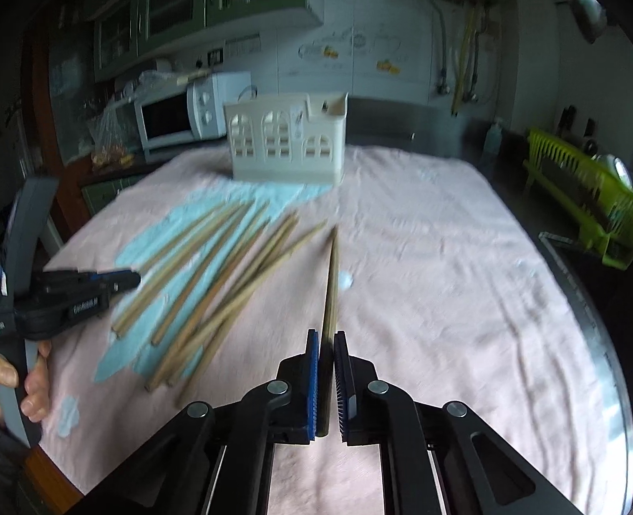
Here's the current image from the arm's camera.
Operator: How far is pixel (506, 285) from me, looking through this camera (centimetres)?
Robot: about 22 centimetres
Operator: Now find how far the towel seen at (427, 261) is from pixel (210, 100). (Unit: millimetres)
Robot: about 873 millimetres
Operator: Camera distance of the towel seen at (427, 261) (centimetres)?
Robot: about 25 centimetres
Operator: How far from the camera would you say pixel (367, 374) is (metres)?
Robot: about 0.09 metres
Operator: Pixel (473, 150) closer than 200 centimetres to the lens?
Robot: yep
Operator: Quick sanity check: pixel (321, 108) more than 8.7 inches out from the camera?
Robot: yep
